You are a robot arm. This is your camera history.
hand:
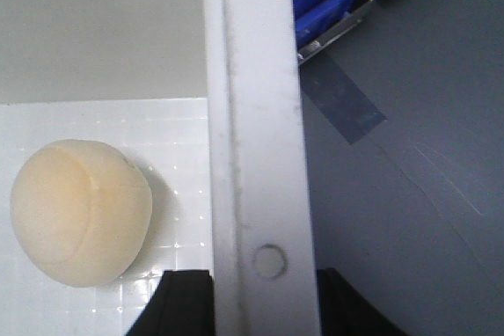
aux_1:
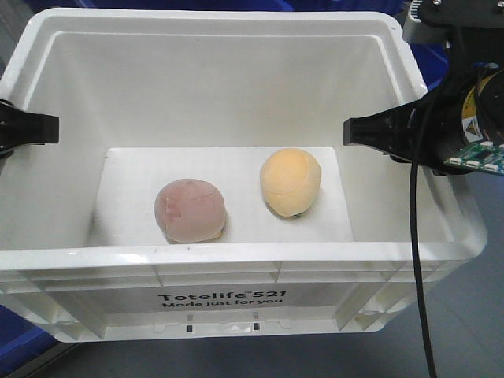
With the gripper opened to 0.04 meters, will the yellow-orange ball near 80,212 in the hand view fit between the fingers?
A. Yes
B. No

B.

